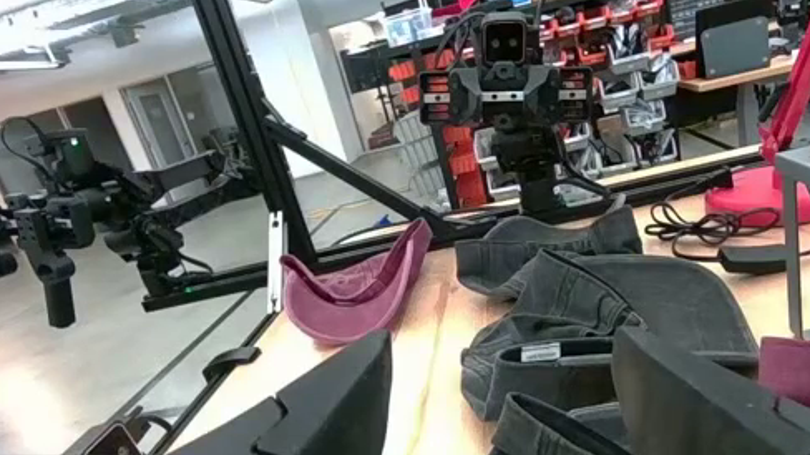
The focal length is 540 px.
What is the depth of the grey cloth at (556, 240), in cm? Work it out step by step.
Physical span ≈ 18.8 cm
Edges: (459, 268), (633, 219)
Apparent span = √((633 - 459)² + (268 - 219)²) = 181 px
Depth = focal length × physical span / apparent span = 540 × 18.8 / 181 = 56.1 cm
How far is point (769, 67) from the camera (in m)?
2.126
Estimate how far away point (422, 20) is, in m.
2.765
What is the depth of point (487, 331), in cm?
46.4
